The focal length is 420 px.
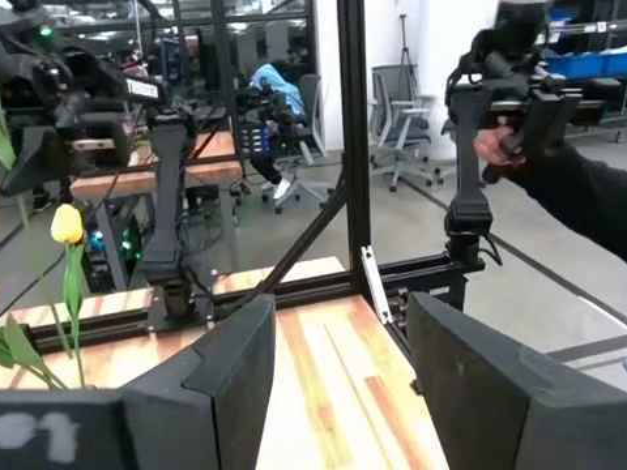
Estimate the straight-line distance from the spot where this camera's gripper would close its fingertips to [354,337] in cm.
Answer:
66.4

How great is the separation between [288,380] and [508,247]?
2601 mm

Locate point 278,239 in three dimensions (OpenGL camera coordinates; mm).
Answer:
(-259, -36, -3139)

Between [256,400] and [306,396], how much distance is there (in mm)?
584

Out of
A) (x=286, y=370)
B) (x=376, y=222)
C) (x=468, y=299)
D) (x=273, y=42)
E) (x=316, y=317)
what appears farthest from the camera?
(x=273, y=42)

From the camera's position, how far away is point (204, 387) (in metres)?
0.06

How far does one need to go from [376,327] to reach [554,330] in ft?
5.42

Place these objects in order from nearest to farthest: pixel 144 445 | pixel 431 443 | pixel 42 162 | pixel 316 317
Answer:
1. pixel 144 445
2. pixel 42 162
3. pixel 431 443
4. pixel 316 317

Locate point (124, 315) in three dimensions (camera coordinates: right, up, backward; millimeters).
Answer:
(-374, -159, -827)

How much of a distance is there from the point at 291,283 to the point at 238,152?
4.586 feet

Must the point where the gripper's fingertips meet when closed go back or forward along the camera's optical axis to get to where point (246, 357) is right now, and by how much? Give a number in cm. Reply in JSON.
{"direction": "back", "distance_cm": 3.6}

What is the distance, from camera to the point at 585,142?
15.807 feet

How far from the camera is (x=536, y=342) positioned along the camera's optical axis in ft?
6.42

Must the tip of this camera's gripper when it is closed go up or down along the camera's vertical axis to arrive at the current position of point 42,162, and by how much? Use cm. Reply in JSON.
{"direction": "up", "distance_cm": 9.4}

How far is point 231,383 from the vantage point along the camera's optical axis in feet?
0.21

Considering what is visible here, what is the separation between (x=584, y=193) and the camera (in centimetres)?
55.7

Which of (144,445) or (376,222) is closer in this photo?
(144,445)

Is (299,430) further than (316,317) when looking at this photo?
No

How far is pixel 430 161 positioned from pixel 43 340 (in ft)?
13.47

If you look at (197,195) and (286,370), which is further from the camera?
(197,195)

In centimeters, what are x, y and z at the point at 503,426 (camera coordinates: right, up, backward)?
(2.8, -2.9, -6.3)

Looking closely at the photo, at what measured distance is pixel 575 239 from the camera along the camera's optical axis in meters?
2.90

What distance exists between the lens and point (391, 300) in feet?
2.98

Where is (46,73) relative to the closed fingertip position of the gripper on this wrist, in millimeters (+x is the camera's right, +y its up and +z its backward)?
(-275, 181, -306)

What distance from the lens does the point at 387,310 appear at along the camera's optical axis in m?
0.79

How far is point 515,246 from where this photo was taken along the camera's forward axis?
2.88 m

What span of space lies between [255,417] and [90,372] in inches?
29.45
